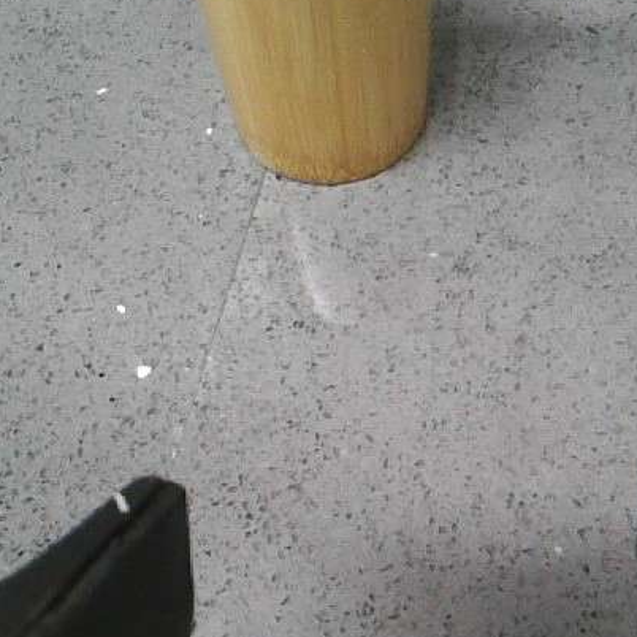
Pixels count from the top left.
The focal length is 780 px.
1. Which way and how far, horizontally and vertically, to line the fingers up with the holder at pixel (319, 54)?
Jog 2.9 cm to the left and 6.0 cm up.
2. tool tip to the stone, distance please
18.0 cm away.
3. would 35 cm of forward travel leave the gripper short of the holder
no
